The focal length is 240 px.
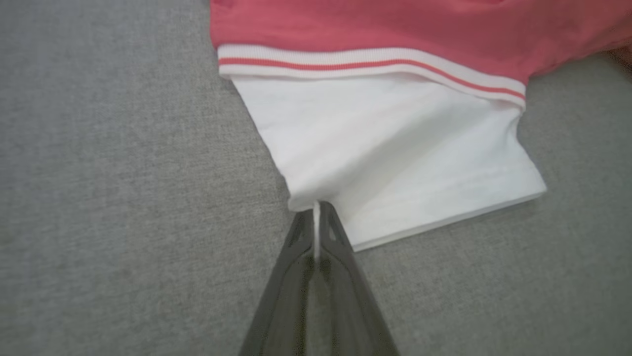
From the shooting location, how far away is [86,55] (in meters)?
0.108

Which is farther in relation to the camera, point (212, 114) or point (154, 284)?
point (212, 114)

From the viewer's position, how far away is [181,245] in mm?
88

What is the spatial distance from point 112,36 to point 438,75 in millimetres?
164

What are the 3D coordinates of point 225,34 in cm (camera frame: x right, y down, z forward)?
(-4.3, -7.2, 11.1)

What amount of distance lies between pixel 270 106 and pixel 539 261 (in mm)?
151

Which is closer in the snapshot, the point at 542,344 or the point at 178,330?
the point at 178,330

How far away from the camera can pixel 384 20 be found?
11.9 cm

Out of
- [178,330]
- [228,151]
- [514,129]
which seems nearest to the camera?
[178,330]

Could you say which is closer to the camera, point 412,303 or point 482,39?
point 412,303

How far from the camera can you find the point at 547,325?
109 mm

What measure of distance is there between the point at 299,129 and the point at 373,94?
4.0cm

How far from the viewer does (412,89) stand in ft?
0.384

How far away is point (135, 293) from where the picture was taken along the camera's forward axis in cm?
8.1

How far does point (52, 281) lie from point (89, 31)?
119 mm

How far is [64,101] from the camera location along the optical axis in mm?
98

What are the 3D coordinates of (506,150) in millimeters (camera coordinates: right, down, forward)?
(97, -20, 121)

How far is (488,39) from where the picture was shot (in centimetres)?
12.2

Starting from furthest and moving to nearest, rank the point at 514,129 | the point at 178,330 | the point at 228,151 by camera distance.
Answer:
the point at 514,129, the point at 228,151, the point at 178,330

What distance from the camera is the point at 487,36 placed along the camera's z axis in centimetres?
12.1

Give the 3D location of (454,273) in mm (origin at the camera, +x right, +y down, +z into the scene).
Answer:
(61, 37, 105)

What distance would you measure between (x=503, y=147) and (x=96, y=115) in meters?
0.190

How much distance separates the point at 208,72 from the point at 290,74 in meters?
0.040
